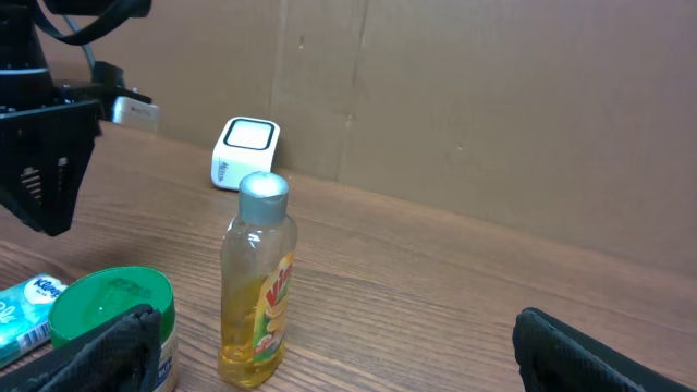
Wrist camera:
> Answer true or false: the mint-green packet at (27, 298) is to the left of the white barcode scanner.
true
> If the arm slides the white barcode scanner to the left in the image, does that move it toward or away from the mint-green packet at (27, 298)?
toward
> If rows were numbered upward starting from the bottom edge, which of the yellow bottle at (259, 241) or the white barcode scanner would be in a lower-numbered row?
the yellow bottle
> Starting at the camera, which would the arm touch after the longer straight move, the mint-green packet at (27, 298) or the white barcode scanner?
the white barcode scanner
